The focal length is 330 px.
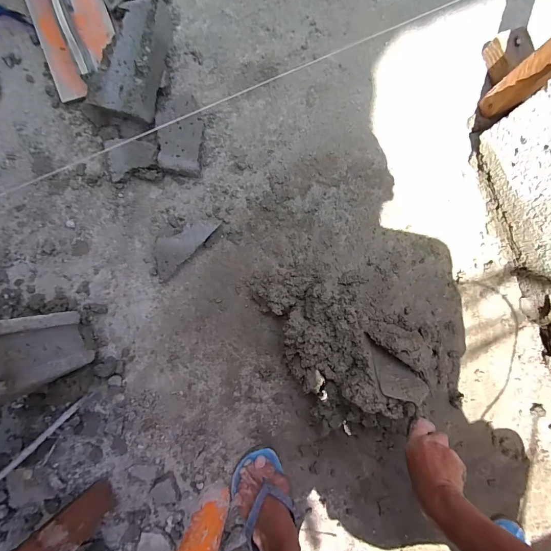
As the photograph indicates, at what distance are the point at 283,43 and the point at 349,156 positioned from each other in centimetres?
26.0

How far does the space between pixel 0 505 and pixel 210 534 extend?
0.414m

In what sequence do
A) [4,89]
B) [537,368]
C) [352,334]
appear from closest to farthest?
[352,334] → [537,368] → [4,89]

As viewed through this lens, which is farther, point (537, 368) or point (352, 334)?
point (537, 368)

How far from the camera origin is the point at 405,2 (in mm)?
640

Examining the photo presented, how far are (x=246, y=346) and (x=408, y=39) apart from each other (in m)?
0.696

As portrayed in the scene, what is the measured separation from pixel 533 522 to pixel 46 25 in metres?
1.341

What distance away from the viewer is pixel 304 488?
63.5 cm

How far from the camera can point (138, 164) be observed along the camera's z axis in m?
0.639

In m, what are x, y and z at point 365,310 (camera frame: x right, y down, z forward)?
(0.178, 0.068, 0.627)

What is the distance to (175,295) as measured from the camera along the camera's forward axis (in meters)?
0.653

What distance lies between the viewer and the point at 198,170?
63.2 centimetres

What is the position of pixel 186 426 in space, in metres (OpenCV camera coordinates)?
(-0.165, 0.288, 0.643)

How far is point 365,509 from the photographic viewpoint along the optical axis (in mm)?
629

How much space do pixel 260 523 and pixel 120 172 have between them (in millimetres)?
693

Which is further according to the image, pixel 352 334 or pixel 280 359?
pixel 280 359

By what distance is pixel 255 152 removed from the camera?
0.647 metres

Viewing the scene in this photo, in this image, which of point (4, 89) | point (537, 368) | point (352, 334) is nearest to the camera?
point (352, 334)

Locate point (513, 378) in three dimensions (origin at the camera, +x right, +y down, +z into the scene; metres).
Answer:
(0.475, 0.205, 0.619)

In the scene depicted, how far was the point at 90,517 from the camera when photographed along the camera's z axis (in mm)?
582

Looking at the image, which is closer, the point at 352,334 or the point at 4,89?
the point at 352,334

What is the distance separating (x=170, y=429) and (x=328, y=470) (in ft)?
1.021

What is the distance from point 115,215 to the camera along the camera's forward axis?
26.14 inches
